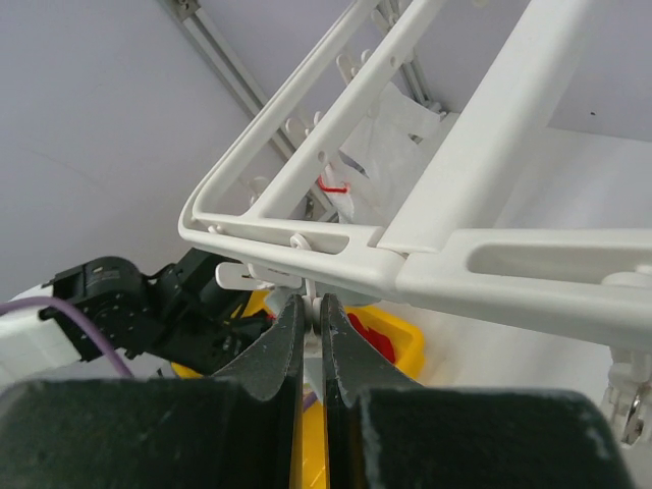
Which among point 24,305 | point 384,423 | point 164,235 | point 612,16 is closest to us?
point 384,423

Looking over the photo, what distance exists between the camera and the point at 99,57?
53.2 centimetres

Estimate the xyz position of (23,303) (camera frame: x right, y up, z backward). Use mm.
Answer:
(-244, -45, -319)

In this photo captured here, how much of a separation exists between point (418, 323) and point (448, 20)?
50.5 centimetres

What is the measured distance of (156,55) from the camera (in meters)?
0.567

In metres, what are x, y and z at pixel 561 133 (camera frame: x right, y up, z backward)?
(0.387, 0.187, -0.648)

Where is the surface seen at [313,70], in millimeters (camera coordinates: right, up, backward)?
(-9, 125, -281)

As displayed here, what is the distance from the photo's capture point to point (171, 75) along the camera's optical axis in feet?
1.929

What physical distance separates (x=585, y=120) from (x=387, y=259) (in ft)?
2.149

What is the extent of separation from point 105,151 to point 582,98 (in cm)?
71.0

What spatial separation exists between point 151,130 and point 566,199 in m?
0.621

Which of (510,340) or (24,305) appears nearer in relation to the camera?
(24,305)

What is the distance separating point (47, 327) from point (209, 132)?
0.427 m

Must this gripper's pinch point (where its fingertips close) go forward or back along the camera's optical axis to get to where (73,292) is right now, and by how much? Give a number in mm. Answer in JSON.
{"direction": "forward", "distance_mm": 178}

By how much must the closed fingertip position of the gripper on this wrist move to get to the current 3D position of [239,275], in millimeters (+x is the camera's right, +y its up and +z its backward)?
(-75, -5, -219)

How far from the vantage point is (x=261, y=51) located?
0.647 m

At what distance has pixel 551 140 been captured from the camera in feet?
2.136

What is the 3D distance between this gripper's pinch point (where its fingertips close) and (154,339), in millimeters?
268

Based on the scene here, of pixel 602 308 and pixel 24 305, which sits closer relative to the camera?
pixel 602 308

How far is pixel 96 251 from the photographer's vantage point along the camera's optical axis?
2.062 feet

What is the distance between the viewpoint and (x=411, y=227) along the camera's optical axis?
0.125m

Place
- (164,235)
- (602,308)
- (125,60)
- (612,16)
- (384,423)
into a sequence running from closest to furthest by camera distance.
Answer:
1. (384,423)
2. (602,308)
3. (612,16)
4. (125,60)
5. (164,235)

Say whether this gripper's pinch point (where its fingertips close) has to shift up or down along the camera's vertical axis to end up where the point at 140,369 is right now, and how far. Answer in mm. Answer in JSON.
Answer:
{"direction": "down", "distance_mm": 212}

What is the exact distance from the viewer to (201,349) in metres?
0.388

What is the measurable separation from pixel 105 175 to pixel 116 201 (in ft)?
0.140

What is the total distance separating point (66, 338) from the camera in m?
0.318
